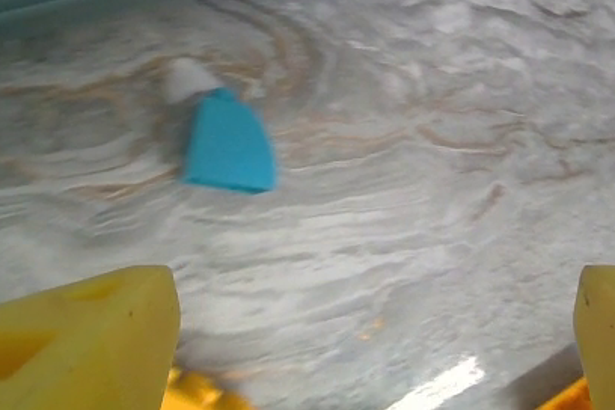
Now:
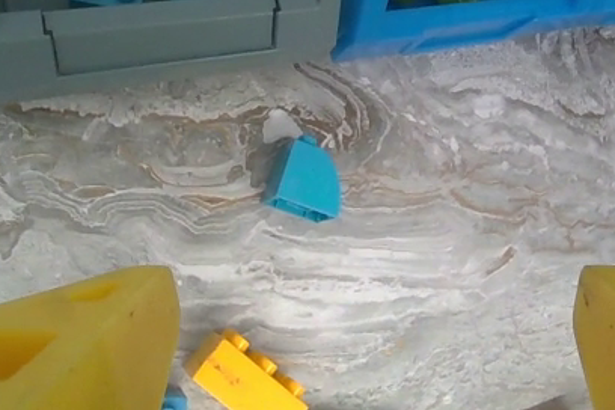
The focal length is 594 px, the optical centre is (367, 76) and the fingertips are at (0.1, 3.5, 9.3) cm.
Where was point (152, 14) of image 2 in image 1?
out of view
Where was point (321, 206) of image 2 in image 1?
[250, 177]
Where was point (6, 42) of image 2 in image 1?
out of view
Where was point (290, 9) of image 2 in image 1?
out of view
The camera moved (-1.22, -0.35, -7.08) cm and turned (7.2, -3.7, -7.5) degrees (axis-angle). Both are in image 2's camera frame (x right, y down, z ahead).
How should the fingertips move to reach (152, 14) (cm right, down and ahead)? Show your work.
Match in image 1: out of view, so can't triangulate
Depth by eye ≈ 24.3 cm
Right of the camera = (x − centre x) × depth ÷ focal length = (152 − 367) × 24.3 ÷ 594 = -8.8 cm
Down from the camera = (y − centre y) × depth ÷ focal length = (14 − 76) × 24.3 ÷ 594 = -2.5 cm
From the fingertips = (right, down, depth) − fingertips = (-8.8, -2.5, 24.3) − (0.1, 3.5, 9.3) = (-8.9, -6.0, 15.0) cm
Would closing now pinch that exact spot? no
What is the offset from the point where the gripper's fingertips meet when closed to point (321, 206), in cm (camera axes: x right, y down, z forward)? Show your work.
Match in image 1: (250, 177)
Lens distortion: small
With the camera's turn undone = (250, 177) rotated by (-7.2, 3.7, 7.5) degrees = (269, 240)
Shift in x = 269 − 321 = -52 px
Pixels from centre = 269 − 367 = -98 px
Depth = (focal length × move right − pixels from centre × move ahead) ÷ shift = (594 × (-1.22) − (-98) × (-7.08)) ÷ (-52) = (-724.68 − 693.84) ÷ (-52) = -1418.52 ÷ (-52) = 27.3 cm
Right of the camera = (x − centre x) × depth ÷ focal length = (321 − 367) × 27.3 ÷ 594 = -2.1 cm
Down from the camera = (y − centre y) × depth ÷ focal length = (206 − 76) × 27.3 ÷ 594 = 6.0 cm
From the fingertips = (right, down, depth) − fingertips = (-2.1, 6.0, 27.3) − (0.1, 3.5, 9.3) = (-2.2, 2.5, 18.0) cm
Would closing now pinch that exact spot? no
